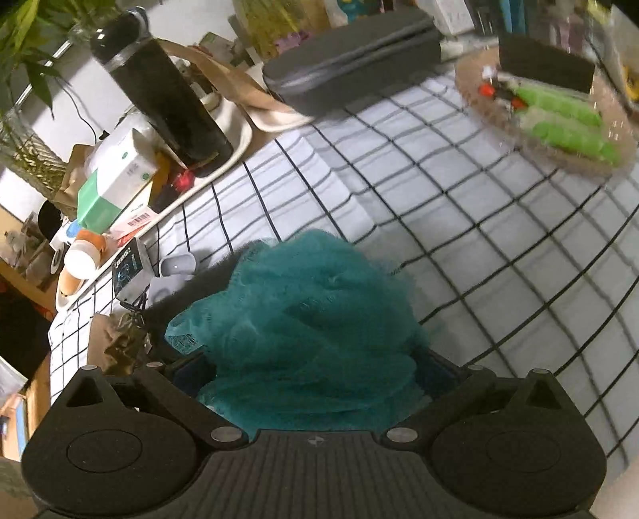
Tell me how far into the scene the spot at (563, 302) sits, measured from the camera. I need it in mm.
149 mm
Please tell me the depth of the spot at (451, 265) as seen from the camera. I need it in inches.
7.6 in
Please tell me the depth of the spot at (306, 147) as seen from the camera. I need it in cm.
30.5 cm
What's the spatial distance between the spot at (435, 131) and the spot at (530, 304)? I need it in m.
0.186 m
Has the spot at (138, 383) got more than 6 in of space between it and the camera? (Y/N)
N
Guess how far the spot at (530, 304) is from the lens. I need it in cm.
15.8 cm
